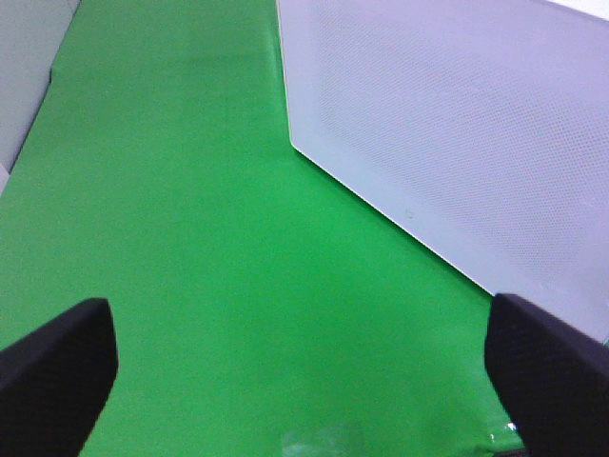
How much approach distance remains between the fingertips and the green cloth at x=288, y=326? Looks like 244 millimetres.
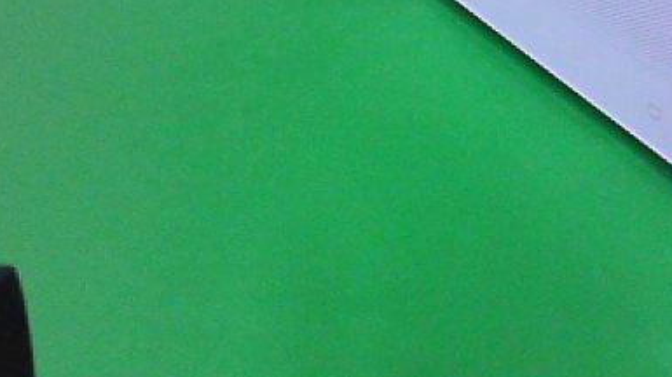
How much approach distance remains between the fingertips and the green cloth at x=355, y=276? Looks like 258 millimetres.
